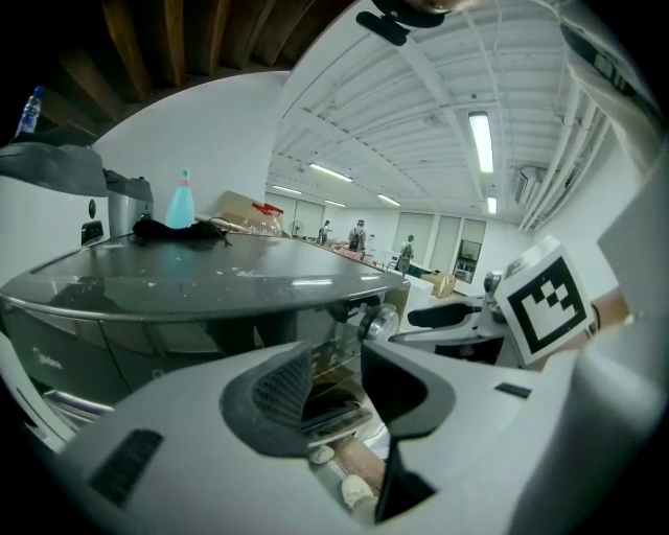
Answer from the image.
Relative to the camera, the surface at [327, 164] sits at a depth of 12.1ft.
Relative to the camera, the surface at [392, 226] sits at a depth of 16.8ft.
The range from the camera to the surface at [390, 295] is 0.7ft.
